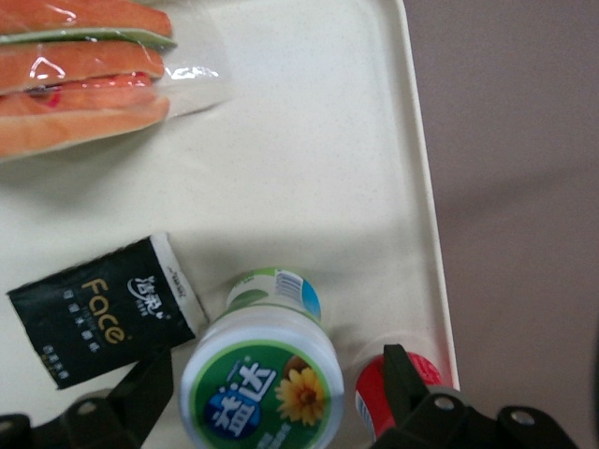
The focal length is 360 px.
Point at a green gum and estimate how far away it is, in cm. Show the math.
Position in the image: (267, 379)
Opposite edges: (189, 358), (337, 358)
Size in pixels = 337 - 189 = 148 px
Actual size ≈ 4.7 cm
Depth = focal length × actual size / size in pixels = 360 × 4.7 / 148 = 11.4 cm
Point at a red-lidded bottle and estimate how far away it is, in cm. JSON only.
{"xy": [374, 398], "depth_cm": 17.8}
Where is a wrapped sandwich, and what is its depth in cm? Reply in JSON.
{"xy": [80, 70], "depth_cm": 12.7}
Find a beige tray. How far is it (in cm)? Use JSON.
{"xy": [309, 159], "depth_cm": 18.7}
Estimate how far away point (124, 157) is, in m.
0.183
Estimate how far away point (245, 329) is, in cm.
11.3
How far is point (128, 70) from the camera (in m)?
0.150
